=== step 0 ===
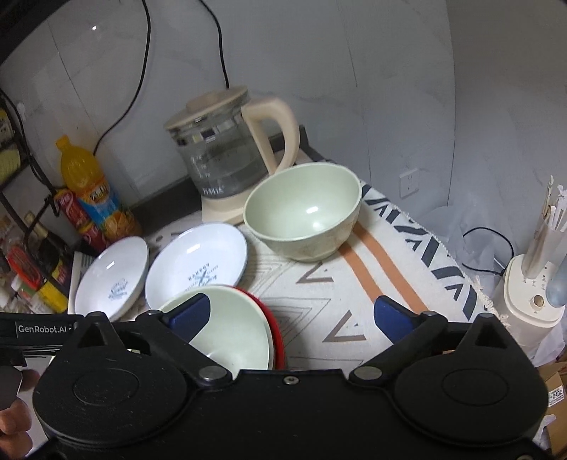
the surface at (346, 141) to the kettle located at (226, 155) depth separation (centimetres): 28.1
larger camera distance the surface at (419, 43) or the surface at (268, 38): surface at (419, 43)
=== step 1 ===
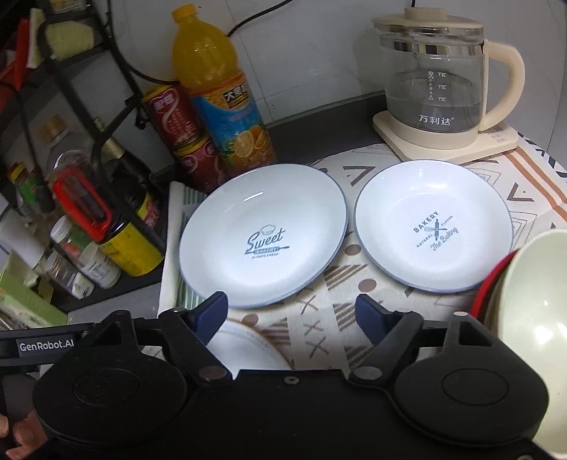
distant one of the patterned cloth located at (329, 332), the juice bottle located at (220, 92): juice bottle
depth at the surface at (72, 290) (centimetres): 33.3
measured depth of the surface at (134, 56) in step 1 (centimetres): 27.8
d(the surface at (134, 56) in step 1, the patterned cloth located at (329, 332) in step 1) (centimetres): 45.6
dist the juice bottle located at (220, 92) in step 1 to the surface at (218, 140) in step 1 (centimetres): 7.6
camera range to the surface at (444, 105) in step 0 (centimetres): 69.6
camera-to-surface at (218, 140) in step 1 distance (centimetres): 35.0
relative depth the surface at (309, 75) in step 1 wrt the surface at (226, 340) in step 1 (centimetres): 14.9
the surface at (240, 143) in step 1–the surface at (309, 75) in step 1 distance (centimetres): 17.6
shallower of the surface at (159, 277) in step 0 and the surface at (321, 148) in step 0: surface at (159, 277) in step 0
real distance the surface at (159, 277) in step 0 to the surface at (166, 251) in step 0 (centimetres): 5.1
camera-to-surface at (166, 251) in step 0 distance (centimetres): 41.3
